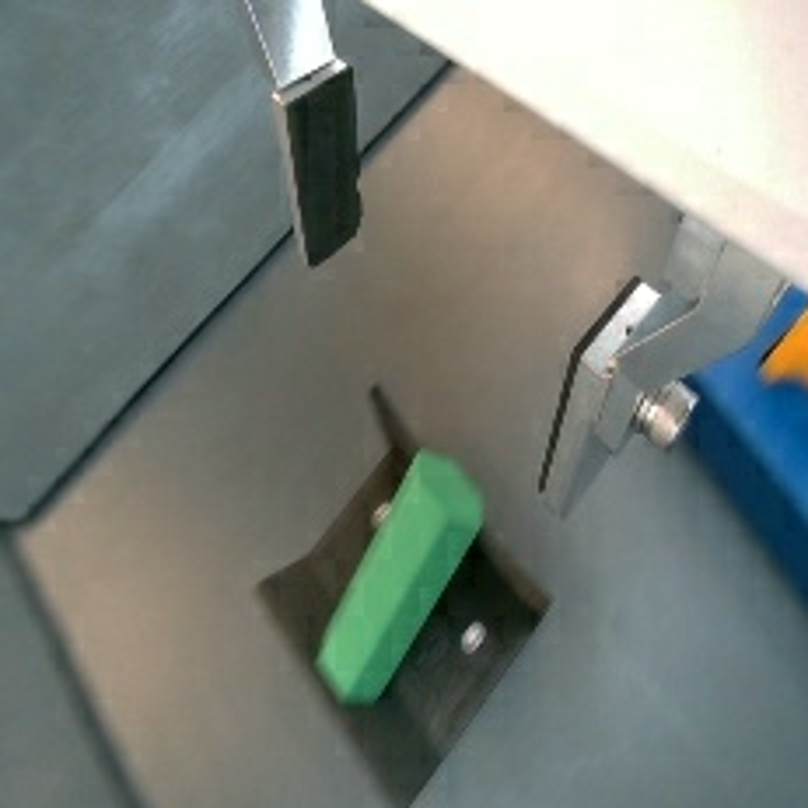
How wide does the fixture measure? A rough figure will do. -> 4 centimeters.
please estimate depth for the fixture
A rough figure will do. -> 27 centimeters.
